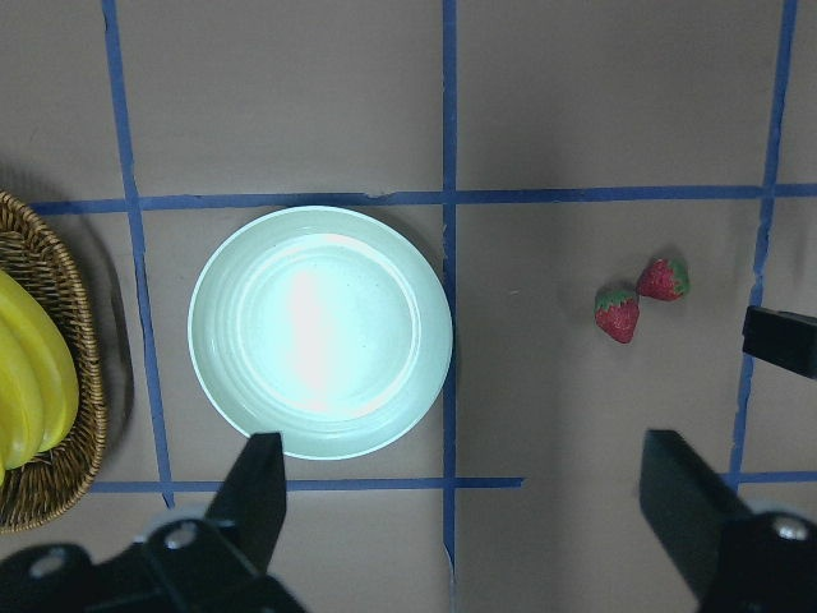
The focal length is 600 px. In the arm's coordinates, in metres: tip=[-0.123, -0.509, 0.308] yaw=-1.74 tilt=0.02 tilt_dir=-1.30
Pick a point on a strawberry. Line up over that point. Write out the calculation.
Strawberry: at (617, 305)
Where the gripper would land: (436, 279)
Error right in the picture: about 0.132 m
Error up in the picture: about -0.021 m
Picture right, in the arm's axes = (cos(yaw), sin(yaw)) = (cos(-1.74), sin(-1.74)) = (-0.168, -0.986)
Picture up, in the arm's axes = (-sin(yaw), cos(yaw)) = (0.986, -0.168)
Move = error right * picture right + error up * picture up = 0.132 * (-0.168, -0.986) + (-0.021) * (0.986, -0.168) = (-0.043, -0.127) m
Goal = tip + move = (-0.123, -0.509) + (-0.043, -0.127) = (-0.166, -0.636) m
Distance to move = sqrt((-0.043)^2 + (-0.127)^2) = 0.134 m
Lined up before moving (within 0.02 m)? 0.134 >= 0.02, so no
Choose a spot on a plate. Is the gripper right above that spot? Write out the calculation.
Plate: at (319, 319)
Where the gripper would land: (436, 279)
Error right in the picture: about -0.091 m
Error up in the picture: about -0.033 m
Picture right, in the arm's axes = (cos(yaw), sin(yaw)) = (cos(-1.74), sin(-1.74)) = (-0.168, -0.986)
Picture up, in the arm's axes = (-sin(yaw), cos(yaw)) = (0.986, -0.168)
Move = error right * picture right + error up * picture up = -0.091 * (-0.168, -0.986) + (-0.033) * (0.986, -0.168) = (-0.017, 0.095) m
Goal = tip + move = (-0.123, -0.509) + (-0.017, 0.095) = (-0.140, -0.414) m
Distance to move = sqrt((-0.017)^2 + 0.095^2) = 0.097 m
Lined up (within 0.02 m)? 0.097 >= 0.02, so no
